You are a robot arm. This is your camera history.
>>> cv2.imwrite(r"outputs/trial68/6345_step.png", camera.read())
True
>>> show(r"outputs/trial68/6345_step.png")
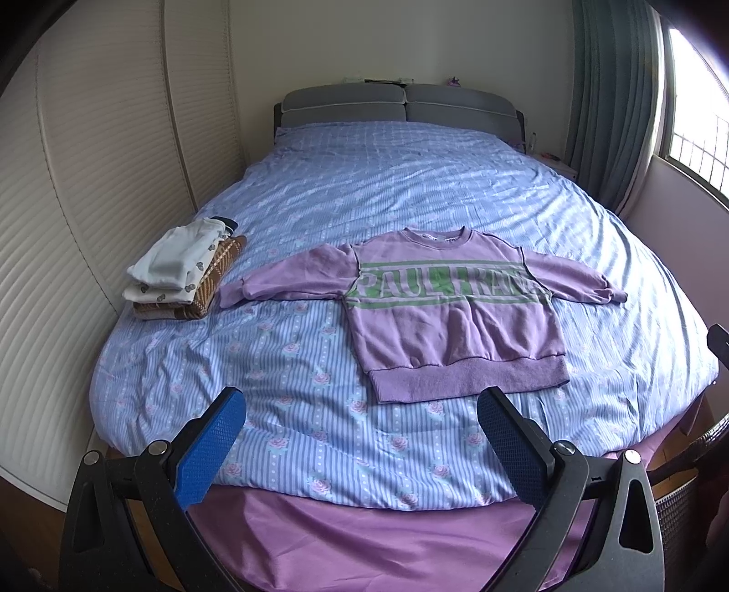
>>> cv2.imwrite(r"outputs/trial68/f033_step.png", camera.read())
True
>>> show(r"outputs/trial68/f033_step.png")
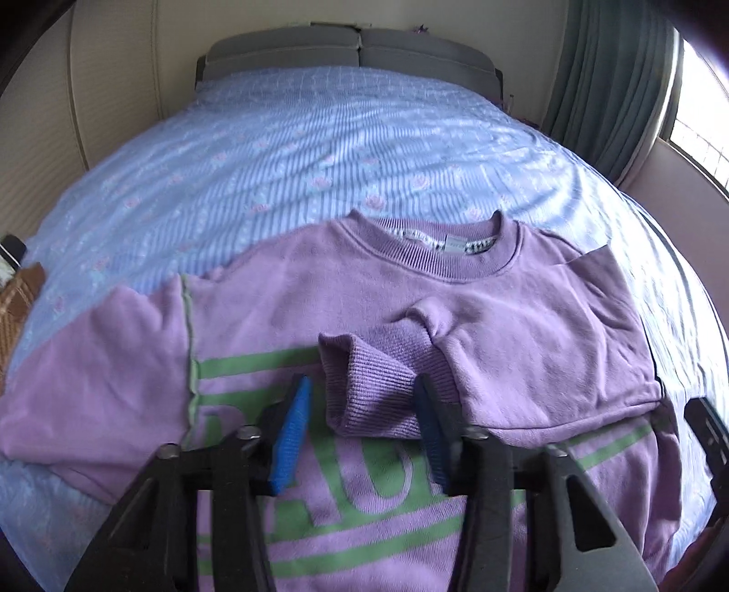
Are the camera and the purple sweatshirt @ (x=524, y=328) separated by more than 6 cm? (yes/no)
yes
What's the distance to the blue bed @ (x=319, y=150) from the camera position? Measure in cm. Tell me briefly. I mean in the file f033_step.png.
Approximately 31.8 cm.
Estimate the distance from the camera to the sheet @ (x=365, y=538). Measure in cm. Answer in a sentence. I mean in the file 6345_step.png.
Its depth is about 22.3 cm.
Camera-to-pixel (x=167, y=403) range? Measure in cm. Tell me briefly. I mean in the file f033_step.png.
Depth: 12.2 cm.
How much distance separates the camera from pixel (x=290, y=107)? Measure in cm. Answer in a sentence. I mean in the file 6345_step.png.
That's 159.6 cm.
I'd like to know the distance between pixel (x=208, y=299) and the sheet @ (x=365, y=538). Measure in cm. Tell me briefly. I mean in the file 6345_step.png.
Around 47.2 cm.
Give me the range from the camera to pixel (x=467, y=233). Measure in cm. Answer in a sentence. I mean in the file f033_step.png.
The camera is 21.5 cm from pixel (x=467, y=233).
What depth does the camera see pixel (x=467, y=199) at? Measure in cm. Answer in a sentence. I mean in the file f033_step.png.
I'd estimate 26.3 cm.
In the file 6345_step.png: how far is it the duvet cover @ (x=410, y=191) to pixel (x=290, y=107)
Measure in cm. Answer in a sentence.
It comes to 153.6 cm.
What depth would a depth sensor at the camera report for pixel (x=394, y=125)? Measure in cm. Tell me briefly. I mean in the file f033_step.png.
42.7 cm, roughly.
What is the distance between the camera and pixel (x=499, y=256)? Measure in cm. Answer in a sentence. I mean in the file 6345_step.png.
It's about 53.9 cm away.
